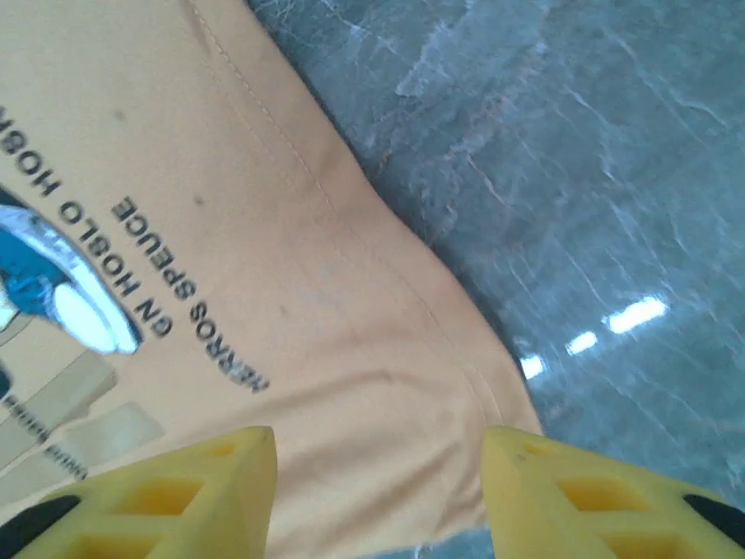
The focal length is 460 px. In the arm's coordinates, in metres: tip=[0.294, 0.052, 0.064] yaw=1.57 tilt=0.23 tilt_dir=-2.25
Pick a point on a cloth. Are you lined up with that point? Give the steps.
Cloth: pixel (211, 276)
Going straight down, the gripper lands at: (408, 341)
Offset right in the image ≈ -0.062 m
Offset up in the image ≈ 0.018 m
Image right, in the arm's axes = (cos(yaw), sin(yaw)) = (cos(1.57), sin(1.57)) = (0.001, 1.000)
Image up, in the arm's axes = (-sin(yaw), cos(yaw)) = (-1.000, 0.001)
Move = offset right * image right + offset up * image up = -0.062 * (0.001, 1.000) + 0.018 * (-1.000, 0.001) = (-0.018, -0.062) m
Goal = tip + move = (0.294, 0.052) + (-0.018, -0.062) = (0.276, -0.010) m
Distance to move = sqrt((-0.018)^2 + (-0.062)^2) = 0.065 m
Lined up (within 0.02 m)? 0.065 >= 0.02, so no
